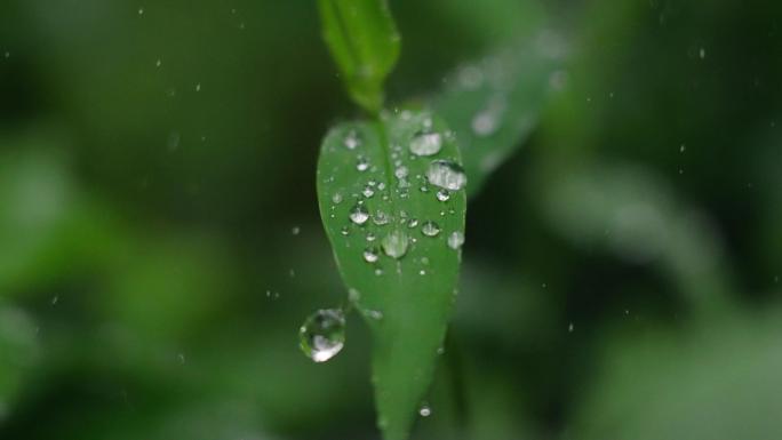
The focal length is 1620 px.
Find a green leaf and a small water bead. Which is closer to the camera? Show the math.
Green leaf: pixel (499, 103), depth ≈ 16.2 cm
Small water bead: pixel (322, 335), depth ≈ 12.7 cm
Comparison: 12.7 < 16.2
Answer: small water bead
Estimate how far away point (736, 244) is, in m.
0.19
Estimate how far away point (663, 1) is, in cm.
20.6
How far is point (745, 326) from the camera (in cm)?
17.6
